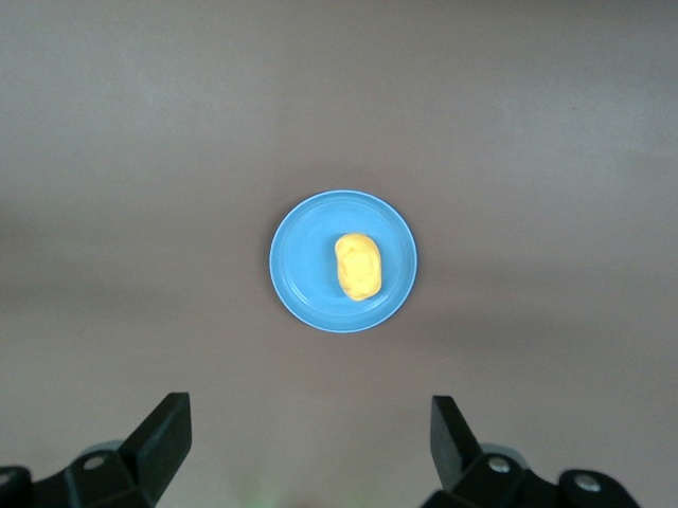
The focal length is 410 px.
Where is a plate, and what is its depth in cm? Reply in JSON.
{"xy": [302, 259], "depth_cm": 57.0}
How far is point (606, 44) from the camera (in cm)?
52.1
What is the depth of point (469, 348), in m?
0.60
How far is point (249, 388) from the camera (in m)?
0.61
